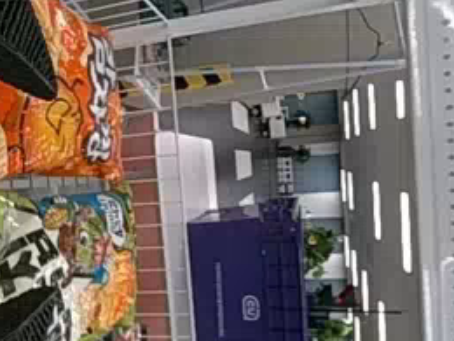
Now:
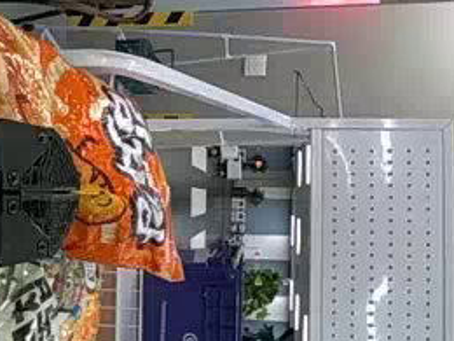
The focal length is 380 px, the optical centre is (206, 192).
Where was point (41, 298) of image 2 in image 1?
[39, 258]
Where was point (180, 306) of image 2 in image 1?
[237, 267]
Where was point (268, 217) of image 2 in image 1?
[316, 175]
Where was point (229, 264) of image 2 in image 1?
[288, 216]
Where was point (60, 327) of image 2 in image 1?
[78, 298]
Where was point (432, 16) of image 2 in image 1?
out of view
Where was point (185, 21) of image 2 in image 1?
out of view
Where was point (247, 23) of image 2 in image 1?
out of view
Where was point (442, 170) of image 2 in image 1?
out of view
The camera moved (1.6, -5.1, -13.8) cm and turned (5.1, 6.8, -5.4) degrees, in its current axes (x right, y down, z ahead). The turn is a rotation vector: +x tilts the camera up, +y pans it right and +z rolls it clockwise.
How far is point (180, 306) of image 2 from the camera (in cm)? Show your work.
Same point in image 1: (237, 267)
Lens distortion: small
Corrected for the turn = (237, 267) rotated by (-5.1, -6.8, 5.4) degrees = (183, 303)
Parallax in x = 183 - 180 = 3 px, too small to triangulate
Estimated depth ≈ 119.0 cm
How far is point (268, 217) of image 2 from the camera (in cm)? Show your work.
Same point in image 1: (316, 175)
Lens distortion: small
Corrected for the turn = (316, 175) rotated by (-5.1, -6.8, 5.4) degrees = (268, 217)
Parallax in x = 268 - 268 = 0 px, too small to triangulate
Estimated depth ≈ 978.7 cm
